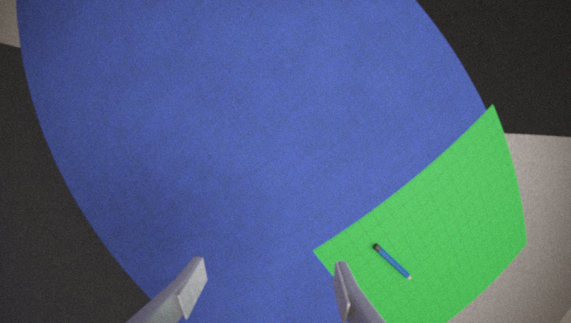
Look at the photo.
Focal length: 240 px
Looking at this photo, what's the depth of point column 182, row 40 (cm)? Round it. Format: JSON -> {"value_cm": 23}
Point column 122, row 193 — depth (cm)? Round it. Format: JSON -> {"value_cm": 25}
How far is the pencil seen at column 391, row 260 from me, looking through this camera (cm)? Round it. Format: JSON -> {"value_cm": 25}
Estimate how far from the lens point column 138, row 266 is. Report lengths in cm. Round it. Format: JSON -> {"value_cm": 26}
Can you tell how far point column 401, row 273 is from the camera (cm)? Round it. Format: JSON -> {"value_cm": 25}
